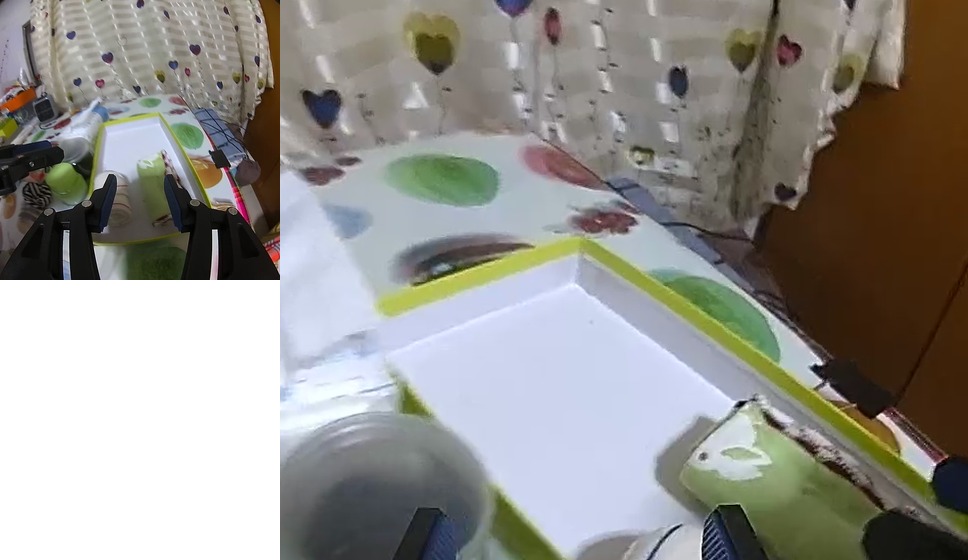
Along the viewing direction, how far away is the green roll @ (792, 494)? Round it. 23 centimeters
Is the surface at (522, 296) located more distant from the camera compared to the surface at (821, 326)? no
distance from the surface at (587, 143) to the surface at (691, 510)? Round it. 66 centimeters
Can you tell how far the surface at (895, 126) is from the camera? Round it. 94 centimeters
I need the actual distance from the green roll @ (792, 494) to the surface at (522, 296), not the on-screen one. Round it. 19 centimeters
Quick one: depth of the surface at (587, 143)? Round it. 84 centimeters
Pick the nearer of the surface at (691, 510) and the surface at (635, 116). the surface at (691, 510)
